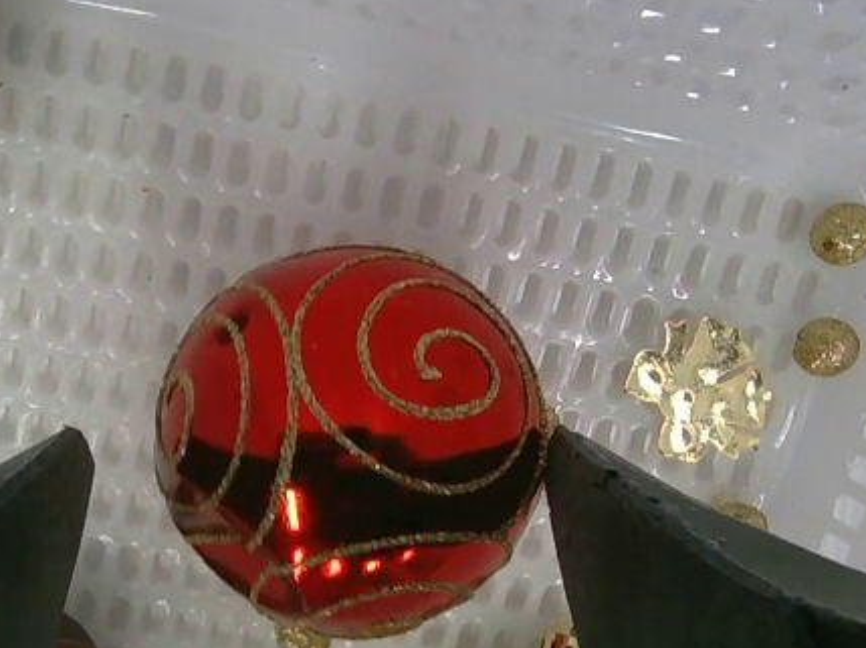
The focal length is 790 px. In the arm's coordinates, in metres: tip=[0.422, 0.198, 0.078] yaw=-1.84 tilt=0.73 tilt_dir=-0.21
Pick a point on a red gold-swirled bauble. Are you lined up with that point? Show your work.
Red gold-swirled bauble: at (350, 426)
Where the gripper would land if it went straight down: (319, 449)
Offset right in the picture ≈ 0.006 m
Offset up in the picture ≈ 0.011 m
Picture right, in the arm's axes = (cos(yaw), sin(yaw)) = (cos(-1.84), sin(-1.84)) = (-0.266, -0.964)
Picture up, in the arm's axes = (-sin(yaw), cos(yaw)) = (0.964, -0.266)
Move = offset right × picture right + offset up × picture up = 0.006 × (-0.266, -0.964) + 0.011 × (0.964, -0.266) = (0.009, -0.009) m
Target = tip + move = (0.422, 0.198) + (0.009, -0.009) = (0.431, 0.189) m
Length of the move = √(0.009² + (-0.009)²) = 0.013 m
Lined up (within 0.02 m)? 0.013 < 0.02, so yes
